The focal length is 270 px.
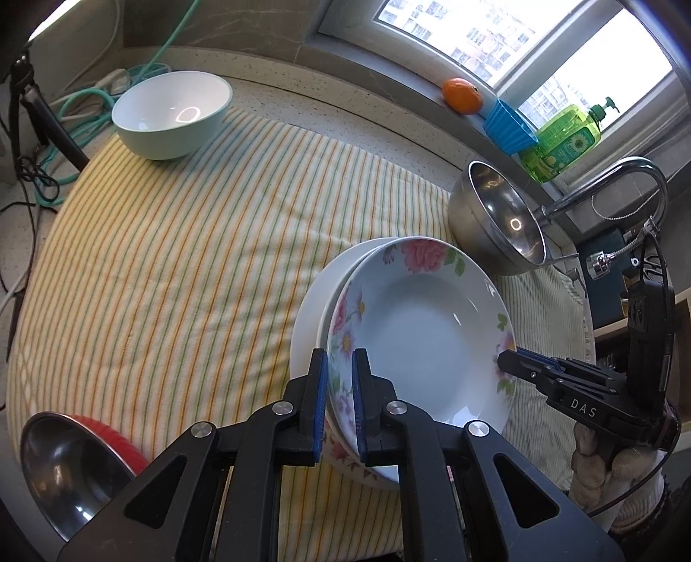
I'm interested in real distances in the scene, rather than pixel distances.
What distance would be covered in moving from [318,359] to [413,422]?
0.051 m

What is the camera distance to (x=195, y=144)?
0.171m

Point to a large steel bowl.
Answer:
(497, 224)

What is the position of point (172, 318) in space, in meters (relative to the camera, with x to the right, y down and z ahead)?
(-0.117, 0.022, 0.157)

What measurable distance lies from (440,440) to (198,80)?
315mm

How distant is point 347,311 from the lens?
5.78 inches

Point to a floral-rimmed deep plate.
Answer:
[432,337]

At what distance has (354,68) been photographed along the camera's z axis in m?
0.304

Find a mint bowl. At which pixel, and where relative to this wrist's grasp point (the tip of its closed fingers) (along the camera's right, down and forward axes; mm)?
(172, 117), offset (-157, -194, 43)

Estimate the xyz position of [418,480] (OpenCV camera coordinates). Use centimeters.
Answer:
(1.8, 4.5, 4.8)

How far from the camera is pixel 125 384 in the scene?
127 mm

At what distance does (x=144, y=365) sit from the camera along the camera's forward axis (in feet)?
0.455

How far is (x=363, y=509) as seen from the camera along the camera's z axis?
0.156 m

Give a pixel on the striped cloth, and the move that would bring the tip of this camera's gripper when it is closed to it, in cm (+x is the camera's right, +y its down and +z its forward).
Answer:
(194, 260), offset (-10.7, -5.5, 4.4)

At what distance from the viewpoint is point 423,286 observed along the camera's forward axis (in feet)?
0.637

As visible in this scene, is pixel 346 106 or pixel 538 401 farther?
pixel 346 106

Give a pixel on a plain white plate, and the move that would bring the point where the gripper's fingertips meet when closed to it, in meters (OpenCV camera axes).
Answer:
[319, 293], offset (-0.012, -0.031, 0.032)

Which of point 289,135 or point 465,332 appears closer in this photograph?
point 465,332

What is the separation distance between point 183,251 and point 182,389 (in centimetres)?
9.9

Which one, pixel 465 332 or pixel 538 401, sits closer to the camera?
pixel 465 332

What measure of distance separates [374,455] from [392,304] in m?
0.124

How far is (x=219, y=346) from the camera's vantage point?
0.539 ft
